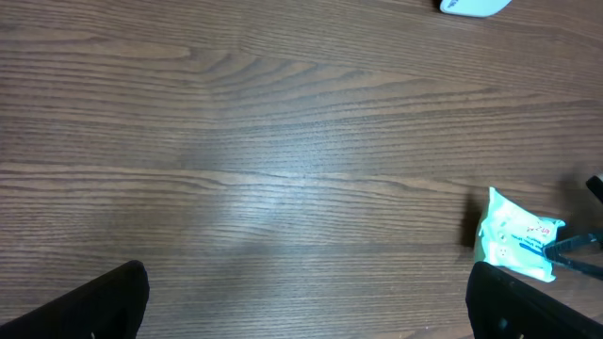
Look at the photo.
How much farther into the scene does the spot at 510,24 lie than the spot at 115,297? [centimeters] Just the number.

33.2

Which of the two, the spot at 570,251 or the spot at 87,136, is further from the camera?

spot at 570,251

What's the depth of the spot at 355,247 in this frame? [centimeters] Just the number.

31.6

